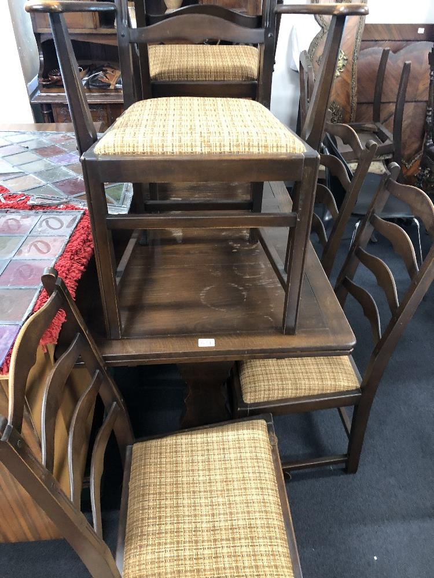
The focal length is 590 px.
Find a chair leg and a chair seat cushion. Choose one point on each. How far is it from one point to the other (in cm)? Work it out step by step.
Chair leg: at (299, 243), depth ≈ 141.8 cm
Chair seat cushion: at (198, 129), depth ≈ 133.7 cm
Gap in the image plane ≈ 34.9 cm
Depth gap = 141.8 − 133.7 = 8.1 cm
Total distance = √(gap in the image plane² + depth gap²) = √(34.9² + 8.1²) = 35.8 cm
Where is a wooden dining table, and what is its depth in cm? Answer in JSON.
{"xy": [217, 304], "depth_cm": 165.0}
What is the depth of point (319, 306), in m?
1.679
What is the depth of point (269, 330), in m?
1.576
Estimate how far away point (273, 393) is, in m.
1.763
